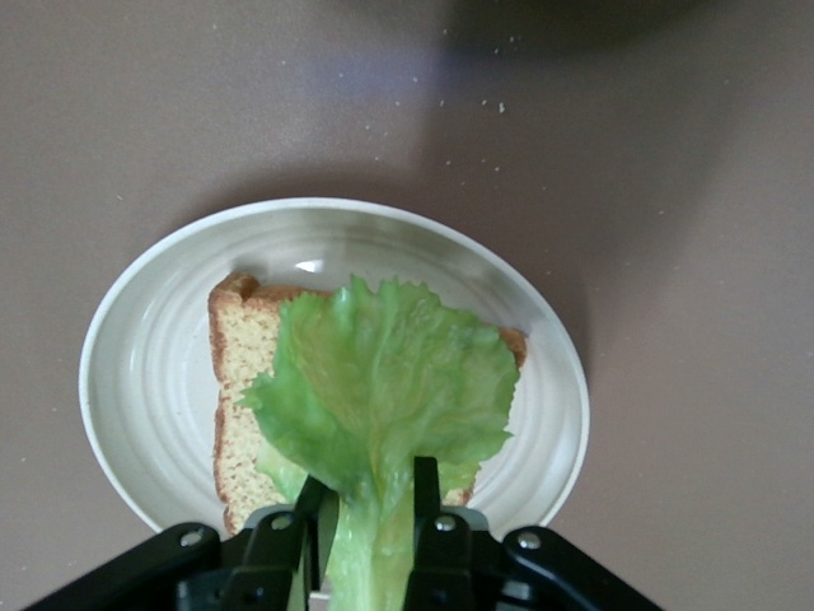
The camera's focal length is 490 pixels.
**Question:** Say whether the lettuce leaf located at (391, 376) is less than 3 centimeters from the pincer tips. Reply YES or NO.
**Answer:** NO.

